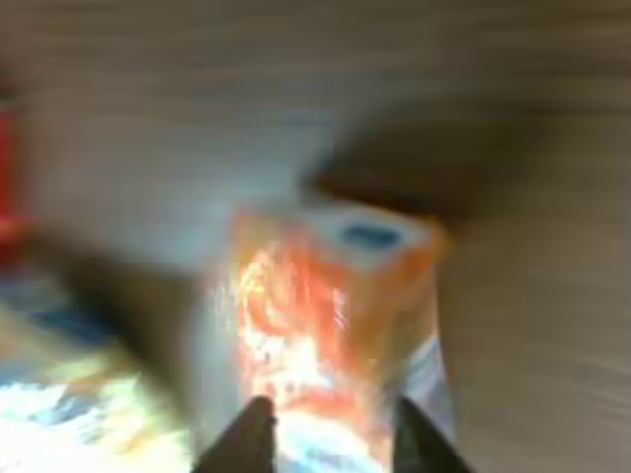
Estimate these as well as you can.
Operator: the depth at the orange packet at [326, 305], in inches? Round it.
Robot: 4 in
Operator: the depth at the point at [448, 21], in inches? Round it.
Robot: 4 in
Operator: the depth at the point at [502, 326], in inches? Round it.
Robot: 4 in
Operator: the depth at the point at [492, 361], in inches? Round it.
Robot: 5 in
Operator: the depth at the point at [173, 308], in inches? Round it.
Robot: 8 in
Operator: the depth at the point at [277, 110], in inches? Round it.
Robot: 5 in
